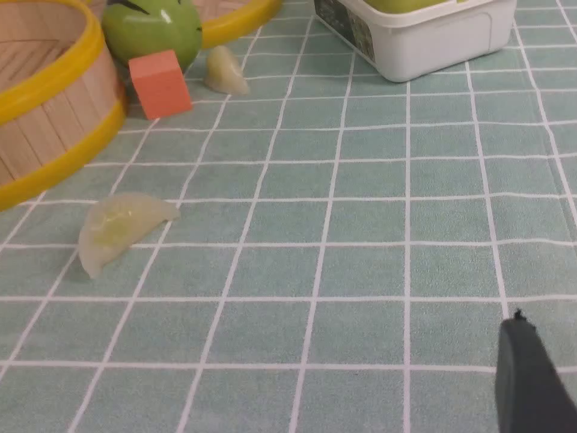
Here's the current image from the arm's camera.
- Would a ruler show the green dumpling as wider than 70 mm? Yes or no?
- No
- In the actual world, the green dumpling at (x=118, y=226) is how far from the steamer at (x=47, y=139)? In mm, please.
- roughly 99 mm
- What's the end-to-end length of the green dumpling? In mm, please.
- Around 54 mm long.
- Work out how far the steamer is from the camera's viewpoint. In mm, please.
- Looks like 355 mm.
